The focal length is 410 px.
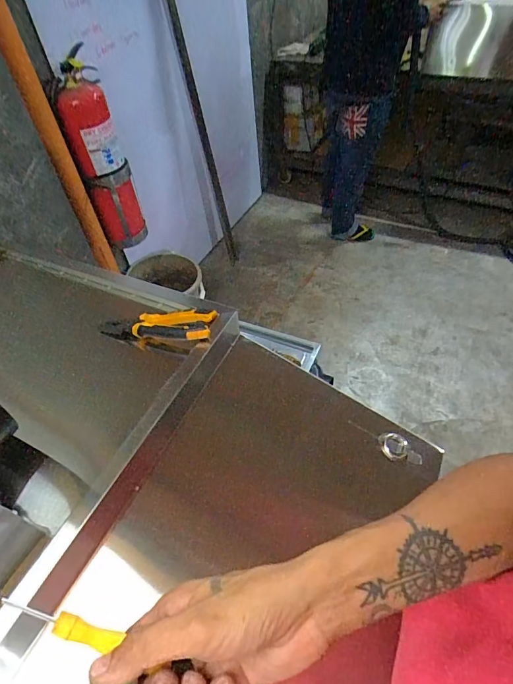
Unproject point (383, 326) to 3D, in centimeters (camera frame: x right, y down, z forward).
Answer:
(57.8, -7.1, 184.6)

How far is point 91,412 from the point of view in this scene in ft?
3.31

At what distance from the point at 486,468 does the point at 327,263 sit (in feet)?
5.82

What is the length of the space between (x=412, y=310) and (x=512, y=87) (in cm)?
90.2

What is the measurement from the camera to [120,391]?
3.330ft

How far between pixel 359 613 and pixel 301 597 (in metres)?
0.05

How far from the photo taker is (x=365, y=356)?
1.74 m

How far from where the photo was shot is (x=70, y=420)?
998 mm

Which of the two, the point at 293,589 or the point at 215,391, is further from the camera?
the point at 215,391

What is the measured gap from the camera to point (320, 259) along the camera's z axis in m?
2.04

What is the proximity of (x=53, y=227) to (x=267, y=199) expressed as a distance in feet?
4.63

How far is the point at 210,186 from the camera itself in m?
1.90

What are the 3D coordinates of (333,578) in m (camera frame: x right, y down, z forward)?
(0.052, 0.158, 0.270)

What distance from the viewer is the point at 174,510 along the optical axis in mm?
556

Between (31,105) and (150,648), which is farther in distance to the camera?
(31,105)

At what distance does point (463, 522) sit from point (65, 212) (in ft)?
4.20

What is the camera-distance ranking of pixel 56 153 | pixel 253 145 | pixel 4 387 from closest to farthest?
pixel 4 387, pixel 56 153, pixel 253 145

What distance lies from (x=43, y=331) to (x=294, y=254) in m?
1.35

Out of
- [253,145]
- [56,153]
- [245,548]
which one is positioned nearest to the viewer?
[245,548]

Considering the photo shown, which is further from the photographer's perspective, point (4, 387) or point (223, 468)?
point (4, 387)

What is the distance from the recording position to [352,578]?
275 millimetres

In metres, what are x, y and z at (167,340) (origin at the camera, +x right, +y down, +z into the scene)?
(-0.120, -0.002, 0.545)

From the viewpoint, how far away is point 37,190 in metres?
1.11
